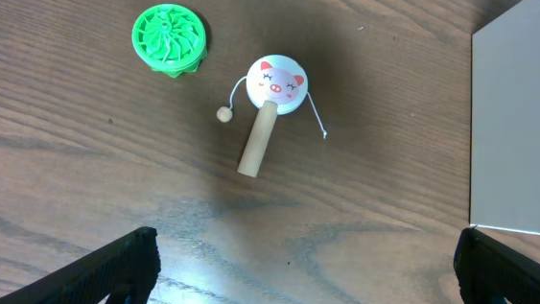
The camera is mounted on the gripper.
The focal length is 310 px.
Q1. Gripper pointing at the pig-faced rattle drum with under 2 in of offset from its axis? Return JSON.
A1. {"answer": true}

Q2. Gripper pointing at the green round toy with under 2 in of offset from its axis? Return JSON.
A2. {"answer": false}

Q3. How far should I advance the hand so its fingertips are level with the pig-faced rattle drum? [inches] Return JSON.
A3. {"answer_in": 6.8}

Q4. Along the approach axis, how far is the green round toy ahead of the jaws? [inches] Return JSON.
A4. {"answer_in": 6.5}

